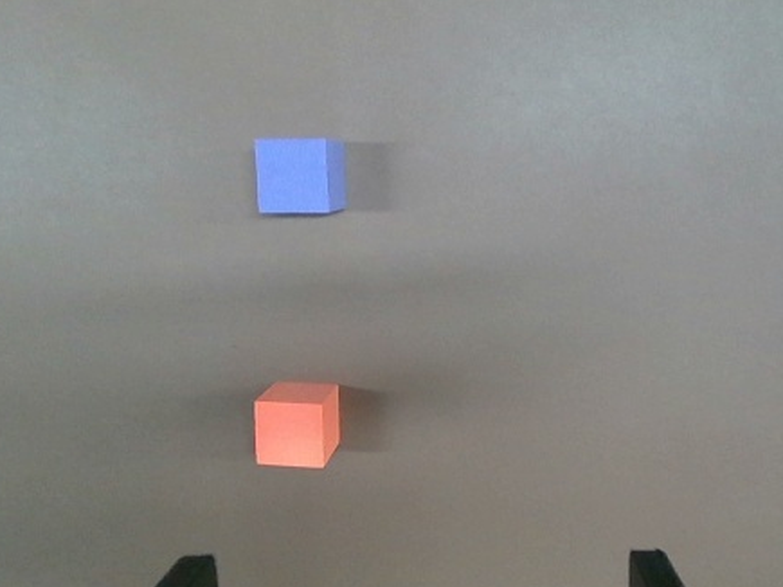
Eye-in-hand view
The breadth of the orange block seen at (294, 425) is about 8 cm.
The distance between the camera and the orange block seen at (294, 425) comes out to 62 cm.
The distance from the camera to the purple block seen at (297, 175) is 57 cm.
